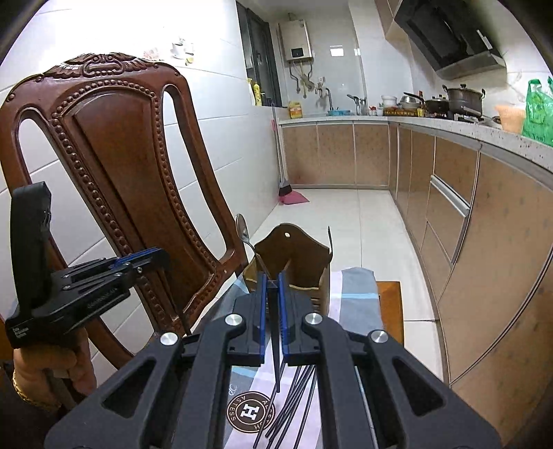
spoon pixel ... (x=242, y=228)
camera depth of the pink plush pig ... Pink plush pig not visible.
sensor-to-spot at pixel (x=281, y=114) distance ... 2.172 m.
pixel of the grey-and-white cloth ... (x=353, y=294)
